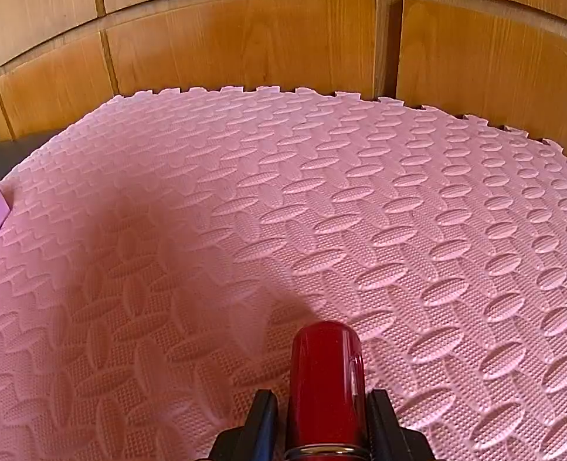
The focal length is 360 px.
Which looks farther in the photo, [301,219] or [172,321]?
[301,219]

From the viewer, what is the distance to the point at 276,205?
218 millimetres

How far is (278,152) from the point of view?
10.63 inches

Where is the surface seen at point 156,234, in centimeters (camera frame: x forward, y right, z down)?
(20.6, -7.5, 0.0)

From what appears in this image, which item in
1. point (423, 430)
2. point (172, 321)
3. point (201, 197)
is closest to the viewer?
point (423, 430)

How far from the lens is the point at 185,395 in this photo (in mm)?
127

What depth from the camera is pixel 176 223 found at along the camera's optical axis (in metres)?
0.212

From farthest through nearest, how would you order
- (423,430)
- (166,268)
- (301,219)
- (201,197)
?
(201,197) > (301,219) > (166,268) > (423,430)

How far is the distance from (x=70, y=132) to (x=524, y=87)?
1.676 feet

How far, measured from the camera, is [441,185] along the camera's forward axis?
231 mm

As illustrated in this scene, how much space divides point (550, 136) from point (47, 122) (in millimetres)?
793

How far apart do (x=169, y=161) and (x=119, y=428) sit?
0.208 meters

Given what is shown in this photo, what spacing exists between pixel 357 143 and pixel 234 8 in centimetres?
23.9

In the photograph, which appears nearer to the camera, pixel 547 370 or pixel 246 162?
pixel 547 370

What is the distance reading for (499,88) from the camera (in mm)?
309

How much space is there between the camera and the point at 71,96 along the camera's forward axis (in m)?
0.516

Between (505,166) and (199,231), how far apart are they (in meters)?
0.240

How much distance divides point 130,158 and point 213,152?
7.8 centimetres

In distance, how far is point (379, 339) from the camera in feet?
0.464

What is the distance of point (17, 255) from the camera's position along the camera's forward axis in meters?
0.209

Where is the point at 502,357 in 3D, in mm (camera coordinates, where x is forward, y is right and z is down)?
(128, 94, 51)

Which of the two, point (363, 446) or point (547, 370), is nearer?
point (363, 446)

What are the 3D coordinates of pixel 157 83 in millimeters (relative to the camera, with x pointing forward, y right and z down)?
(455, -176, -210)
